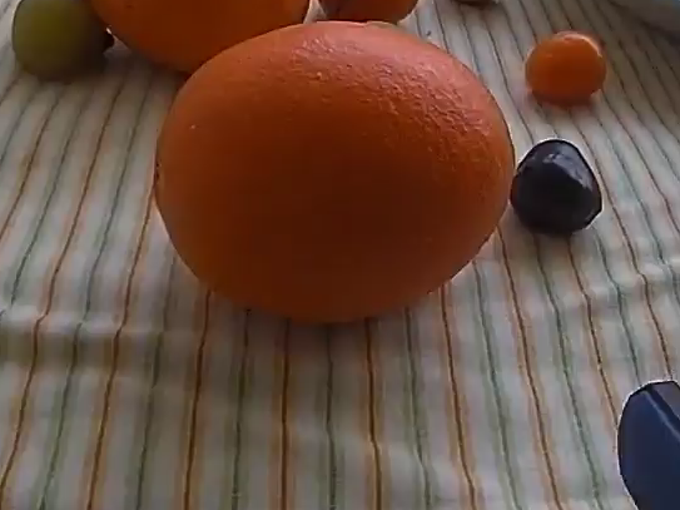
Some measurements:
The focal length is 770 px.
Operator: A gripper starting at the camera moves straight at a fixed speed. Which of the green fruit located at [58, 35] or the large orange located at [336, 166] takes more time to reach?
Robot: the green fruit
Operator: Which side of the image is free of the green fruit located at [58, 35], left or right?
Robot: right
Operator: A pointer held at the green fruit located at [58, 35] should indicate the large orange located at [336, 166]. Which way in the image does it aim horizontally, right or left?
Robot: right
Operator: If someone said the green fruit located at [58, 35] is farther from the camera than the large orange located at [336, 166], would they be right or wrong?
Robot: right
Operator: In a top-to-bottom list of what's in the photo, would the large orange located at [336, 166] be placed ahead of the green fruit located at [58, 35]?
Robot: no
